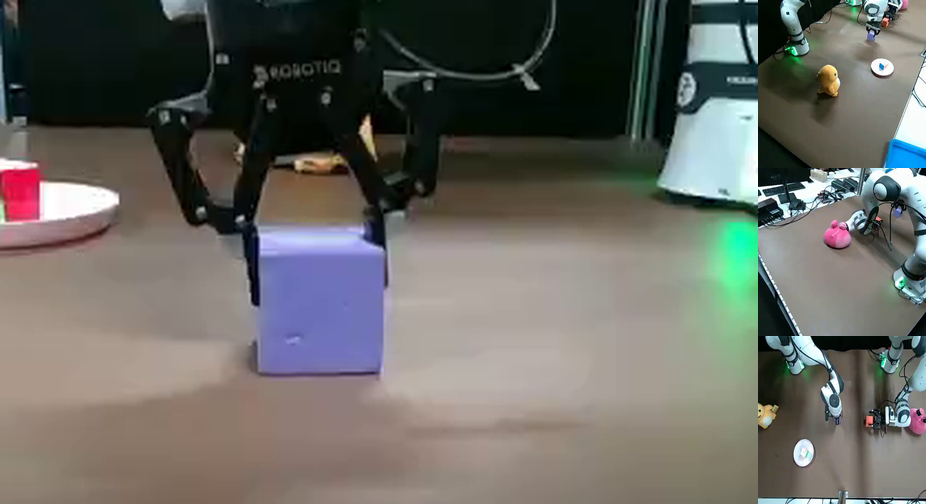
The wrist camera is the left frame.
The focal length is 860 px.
width of the purple block at (319, 297)	58 mm.
